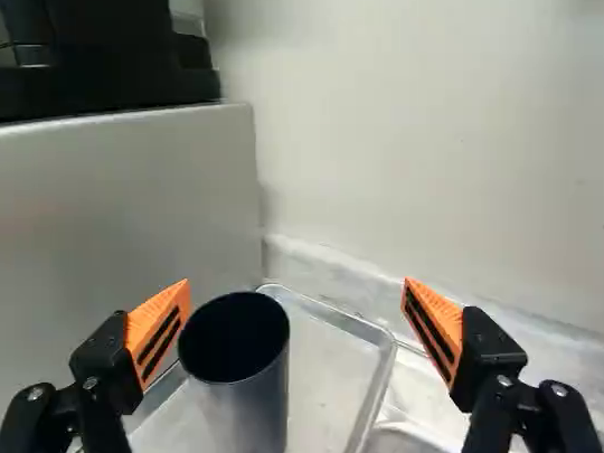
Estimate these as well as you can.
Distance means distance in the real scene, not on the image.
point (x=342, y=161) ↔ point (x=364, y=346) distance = 26.9 centimeters
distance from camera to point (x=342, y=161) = 38.5 centimeters
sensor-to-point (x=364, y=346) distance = 39.3 centimeters
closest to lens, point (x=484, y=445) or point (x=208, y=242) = Point (x=484, y=445)
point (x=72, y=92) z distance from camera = 19.9 centimeters
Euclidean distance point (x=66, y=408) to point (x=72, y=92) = 22.0 centimeters
